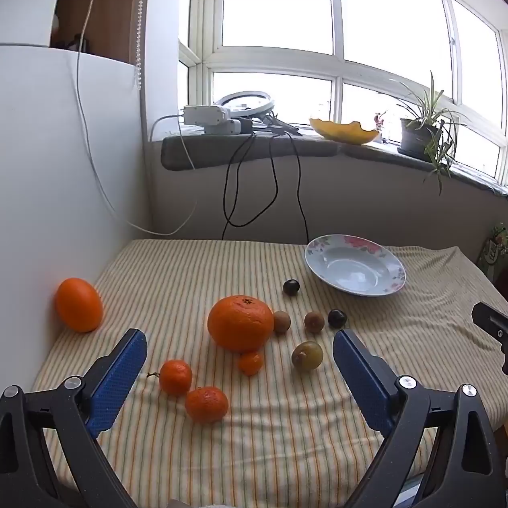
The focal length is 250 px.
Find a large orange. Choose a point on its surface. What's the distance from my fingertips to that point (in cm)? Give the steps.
Where the fingertips would meet: pixel (239, 326), depth ≈ 13.1 cm
Large orange: pixel (240, 322), depth ≈ 24.8 cm
Forward = object depth − fingertip depth = 24.8 − 13.1 = 11.7 cm
Right of the fingertips ≈ 0.2 cm
Down from the fingertips ≈ 2.7 cm
Straight-line distance = √(forward² + right² + down²) = √(11.7² + 0.2² + 2.7²) = 12.0 cm
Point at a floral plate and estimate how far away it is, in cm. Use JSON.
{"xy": [356, 266], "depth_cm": 41.0}
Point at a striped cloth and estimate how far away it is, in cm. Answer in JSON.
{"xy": [292, 447], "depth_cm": 17.3}
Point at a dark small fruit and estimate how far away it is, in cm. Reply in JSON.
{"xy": [336, 318], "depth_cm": 29.5}
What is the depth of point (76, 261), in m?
0.324
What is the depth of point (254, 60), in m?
0.925
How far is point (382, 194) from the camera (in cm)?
55.9
